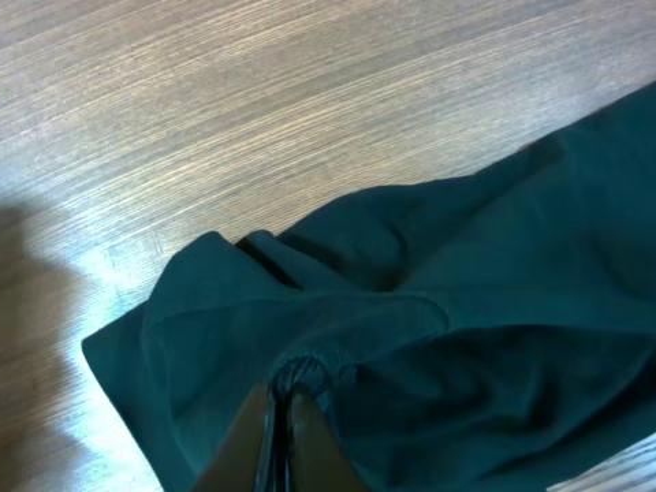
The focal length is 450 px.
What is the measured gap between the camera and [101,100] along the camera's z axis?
12.65 inches

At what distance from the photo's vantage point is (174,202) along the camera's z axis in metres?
0.313

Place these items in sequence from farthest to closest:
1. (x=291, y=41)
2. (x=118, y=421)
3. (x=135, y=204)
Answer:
(x=291, y=41) > (x=135, y=204) > (x=118, y=421)

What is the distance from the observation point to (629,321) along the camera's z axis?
0.300 meters

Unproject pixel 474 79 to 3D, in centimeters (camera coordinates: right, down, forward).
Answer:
(10.9, -12.5, 34.4)

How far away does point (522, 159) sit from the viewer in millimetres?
331

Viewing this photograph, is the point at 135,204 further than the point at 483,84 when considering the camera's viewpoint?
No

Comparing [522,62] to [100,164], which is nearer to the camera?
[100,164]

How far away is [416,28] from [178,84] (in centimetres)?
18.7

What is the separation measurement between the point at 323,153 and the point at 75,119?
189 mm

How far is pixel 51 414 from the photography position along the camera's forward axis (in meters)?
0.283

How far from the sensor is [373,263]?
1.021 ft

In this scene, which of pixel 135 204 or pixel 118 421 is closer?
pixel 118 421

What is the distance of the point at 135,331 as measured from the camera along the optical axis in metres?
0.284

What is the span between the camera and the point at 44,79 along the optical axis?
1.053ft

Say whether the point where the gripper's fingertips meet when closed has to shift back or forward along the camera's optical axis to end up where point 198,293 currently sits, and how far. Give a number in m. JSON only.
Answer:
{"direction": "forward", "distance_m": 0.188}

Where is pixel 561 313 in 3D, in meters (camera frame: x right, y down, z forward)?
(0.146, 0.043, 0.294)

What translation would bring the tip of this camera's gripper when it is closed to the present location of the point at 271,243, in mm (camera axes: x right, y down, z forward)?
(-30, -35, 212)

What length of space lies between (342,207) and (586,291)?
0.167m

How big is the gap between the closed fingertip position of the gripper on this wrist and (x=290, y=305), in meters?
0.184

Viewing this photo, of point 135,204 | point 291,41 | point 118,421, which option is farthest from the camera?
point 291,41

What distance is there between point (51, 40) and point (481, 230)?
0.353 metres

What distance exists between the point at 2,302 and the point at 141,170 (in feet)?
0.449

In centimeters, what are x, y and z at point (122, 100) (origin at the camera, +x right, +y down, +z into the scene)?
(-15.6, -11.1, 32.3)

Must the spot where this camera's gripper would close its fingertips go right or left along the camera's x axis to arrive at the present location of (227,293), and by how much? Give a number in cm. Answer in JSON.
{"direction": "left", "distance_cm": 5.5}

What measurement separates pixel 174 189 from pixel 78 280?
0.094 m

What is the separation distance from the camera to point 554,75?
349mm
